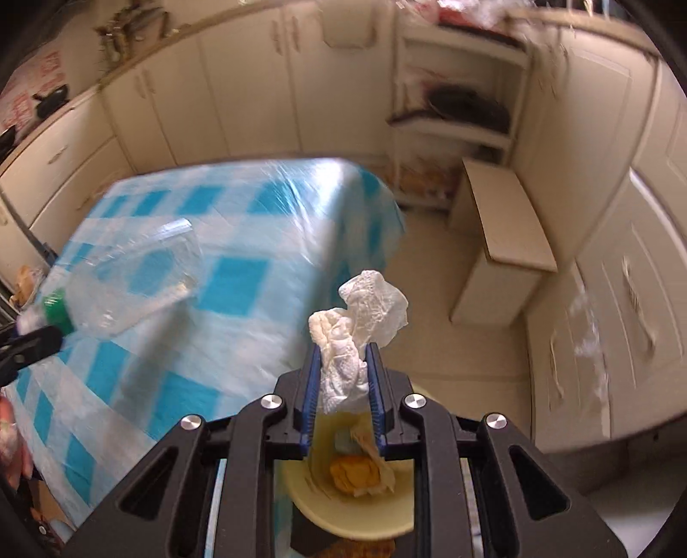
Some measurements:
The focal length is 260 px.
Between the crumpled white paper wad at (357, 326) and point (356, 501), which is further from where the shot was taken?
point (356, 501)
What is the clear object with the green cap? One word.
Bottle
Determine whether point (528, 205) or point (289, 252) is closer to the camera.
point (289, 252)
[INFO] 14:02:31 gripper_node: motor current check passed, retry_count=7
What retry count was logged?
The logged retry count was 7.
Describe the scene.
A gripper holds a crumpled white tissue above a yellowish bin in a kitchen. To the left is a table with a blue and white checked cover and a clear plastic bottle. Cream-coloured cabinets and an open shelf unit line the room.
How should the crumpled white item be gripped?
Lightly, since it tears easily.
